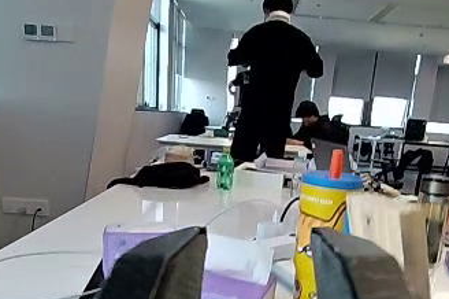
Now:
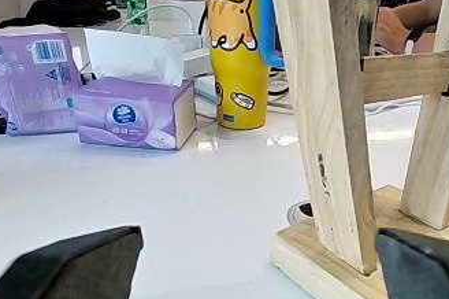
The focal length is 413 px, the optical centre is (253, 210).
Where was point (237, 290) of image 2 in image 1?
out of view
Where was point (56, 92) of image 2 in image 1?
hidden
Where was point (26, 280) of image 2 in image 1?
on the gripper
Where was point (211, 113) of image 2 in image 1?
out of view
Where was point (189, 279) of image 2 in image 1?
out of view
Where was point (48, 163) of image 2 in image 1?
out of view
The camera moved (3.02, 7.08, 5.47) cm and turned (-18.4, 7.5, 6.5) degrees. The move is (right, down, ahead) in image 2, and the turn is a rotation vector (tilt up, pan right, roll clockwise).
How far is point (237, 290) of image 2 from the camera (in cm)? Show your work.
In image 1: out of view, so can't triangulate
Estimated depth ≈ 28.4 cm
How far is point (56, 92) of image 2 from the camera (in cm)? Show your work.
In image 1: hidden, so can't triangulate
Estimated depth ≈ 49.4 cm
